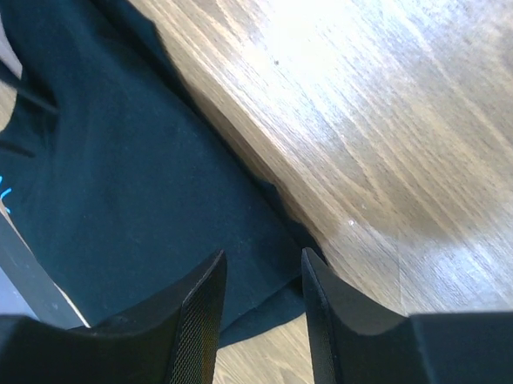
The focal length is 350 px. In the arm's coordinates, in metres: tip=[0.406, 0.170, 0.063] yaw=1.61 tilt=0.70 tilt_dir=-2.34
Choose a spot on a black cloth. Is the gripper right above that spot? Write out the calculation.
Black cloth: at (125, 186)
Where the gripper would land: (305, 221)
Error right in the image ~ -0.139 m
Error up in the image ~ -0.001 m
Image right, in the arm's axes = (cos(yaw), sin(yaw)) = (cos(1.61), sin(1.61)) = (-0.039, 0.999)
Image up, in the arm's axes = (-sin(yaw), cos(yaw)) = (-0.999, -0.039)
Move = error right * image right + error up * image up = -0.139 * (-0.039, 0.999) + (-0.001) * (-0.999, -0.039) = (0.006, -0.139) m
New position = tip + move = (0.406, 0.170) + (0.006, -0.139) = (0.412, 0.031) m
Length of the move = sqrt(0.006**2 + (-0.139)**2) = 0.139 m
Lined up (within 0.02 m)? 0.139 >= 0.02, so no
